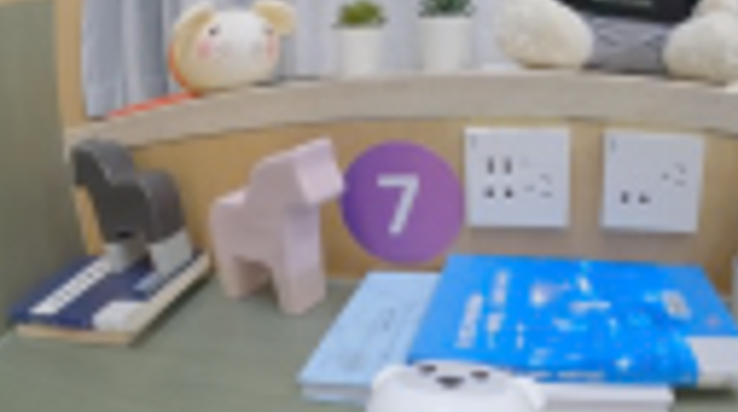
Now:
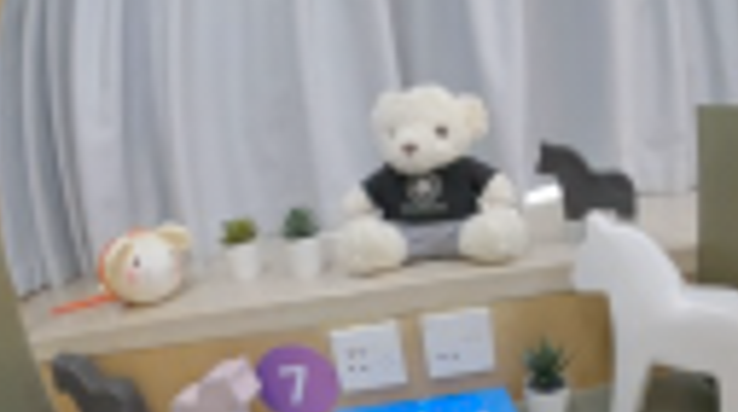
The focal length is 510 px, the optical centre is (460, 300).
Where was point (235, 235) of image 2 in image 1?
[355, 15]
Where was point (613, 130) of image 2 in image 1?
out of view
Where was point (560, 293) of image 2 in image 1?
out of view
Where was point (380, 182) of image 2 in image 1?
out of view
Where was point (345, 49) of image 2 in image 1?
out of view
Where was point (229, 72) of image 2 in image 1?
out of view
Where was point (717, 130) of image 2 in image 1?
out of view
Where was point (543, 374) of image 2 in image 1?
out of view
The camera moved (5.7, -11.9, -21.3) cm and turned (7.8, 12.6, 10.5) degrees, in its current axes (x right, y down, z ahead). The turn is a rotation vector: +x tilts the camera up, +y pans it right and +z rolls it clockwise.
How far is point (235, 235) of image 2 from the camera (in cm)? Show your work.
Match in image 1: (355, 15)
Lens distortion: too large to triangulate
Depth by eye ~ 70.8 cm
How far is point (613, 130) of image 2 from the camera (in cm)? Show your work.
Match in image 1: out of view, so can't triangulate
Depth by eye ~ 104.8 cm
